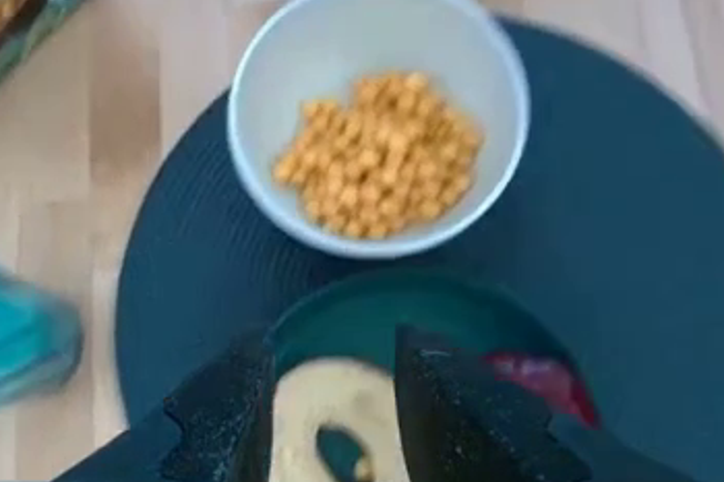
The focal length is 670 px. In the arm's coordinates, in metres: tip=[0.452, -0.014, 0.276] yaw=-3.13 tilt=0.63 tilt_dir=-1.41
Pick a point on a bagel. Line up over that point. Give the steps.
Bagel: at (329, 460)
Going straight down, the gripper lands at: (345, 394)
Offset right in the image ≈ -0.009 m
Offset up in the image ≈ -0.034 m
Image right, in the arm's axes = (cos(yaw), sin(yaw)) = (cos(-3.13), sin(-3.13)) = (-1.000, -0.012)
Image up, in the arm's axes = (-sin(yaw), cos(yaw)) = (0.012, -1.000)
Move = offset right × image right + offset up × image up = -0.009 × (-1.000, -0.012) + (-0.034) × (0.012, -1.000) = (0.009, 0.034) m
Target = tip + move = (0.452, -0.014) + (0.009, 0.034) = (0.461, 0.020) m
Distance to move = √(0.009² + 0.034²) = 0.035 m
Already lined up (within 0.02 m)? 0.035 ≥ 0.02, so no
